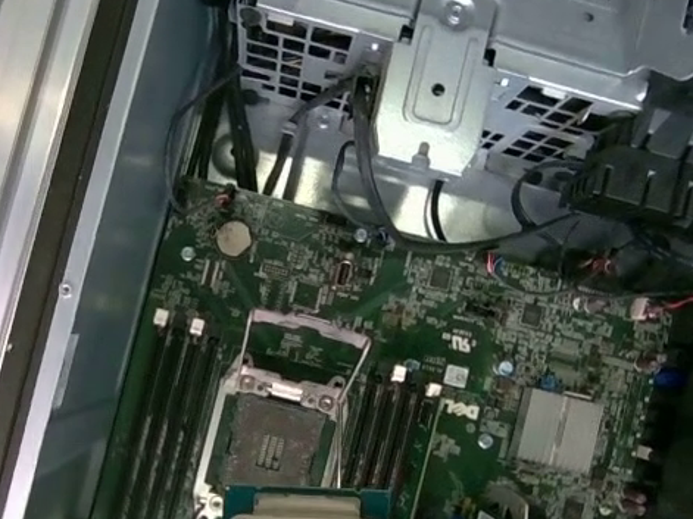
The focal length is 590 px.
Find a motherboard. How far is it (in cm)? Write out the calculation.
Location: (309, 352)
Endpoints: (123, 391), (641, 449)
Span in pixels = √((641 - 123)² + (449 - 391)²) = 521 px
Real span ≈ 30.6 cm
Depth = focal length · real span / span in pixels = 590 · 30.6 / 521 = 34.7 cm
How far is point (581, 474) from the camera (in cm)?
34.0
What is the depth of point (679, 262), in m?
0.272
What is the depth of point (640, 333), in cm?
34.5
